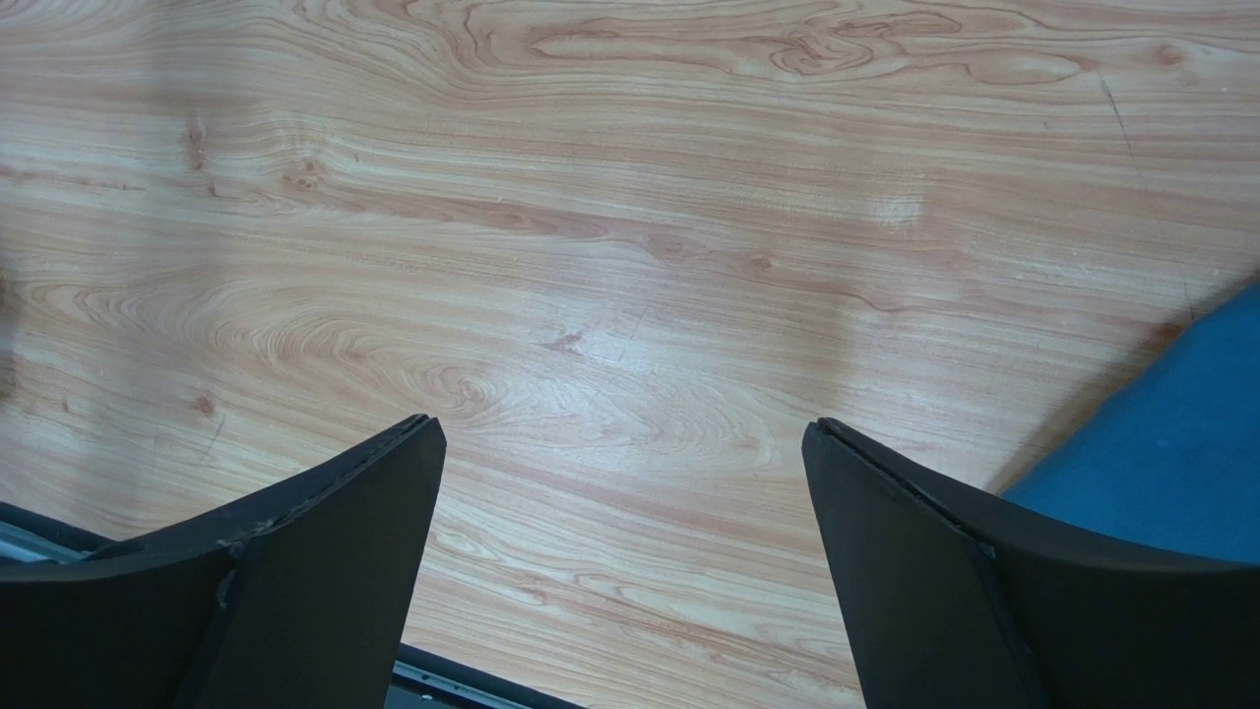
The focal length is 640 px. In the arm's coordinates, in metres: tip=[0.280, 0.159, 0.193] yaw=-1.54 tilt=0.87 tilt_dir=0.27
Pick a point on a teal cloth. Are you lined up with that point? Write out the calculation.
Teal cloth: pixel (1168, 459)
Spot straight below the gripper: (720, 370)
Offset right in the picture ≈ 0.176 m
Offset up in the picture ≈ -0.030 m
Picture right, in the arm's axes = (cos(yaw), sin(yaw)) = (cos(-1.54), sin(-1.54)) = (0.031, -1.000)
Picture up, in the arm's axes = (-sin(yaw), cos(yaw)) = (1.000, 0.031)
Move = offset right * picture right + offset up * picture up = 0.176 * (0.031, -1.000) + (-0.030) * (1.000, 0.031) = (-0.025, -0.177) m
New position = tip + move = (0.280, 0.159) + (-0.025, -0.177) = (0.255, -0.018) m
Length of the move = sqrt((-0.025)^2 + (-0.177)^2) = 0.179 m
Lined up (within 0.02 m)? 0.179 >= 0.02, so no
